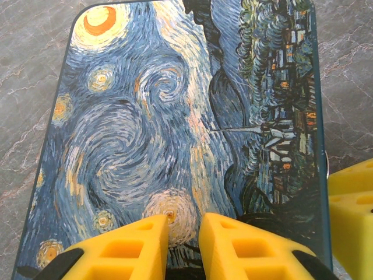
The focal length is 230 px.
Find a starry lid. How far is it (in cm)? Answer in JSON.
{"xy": [145, 116], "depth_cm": 10.9}
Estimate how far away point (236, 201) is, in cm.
9.1
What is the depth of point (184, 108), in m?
0.11
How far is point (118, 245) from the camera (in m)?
0.07
